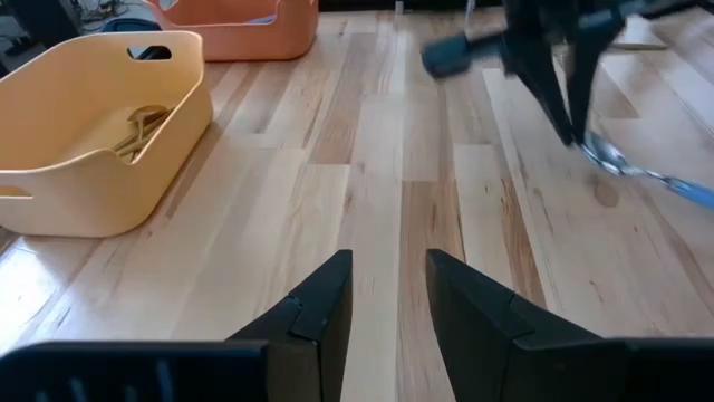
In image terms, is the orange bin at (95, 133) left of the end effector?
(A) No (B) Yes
B
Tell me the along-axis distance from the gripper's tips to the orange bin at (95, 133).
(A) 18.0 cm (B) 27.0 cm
B
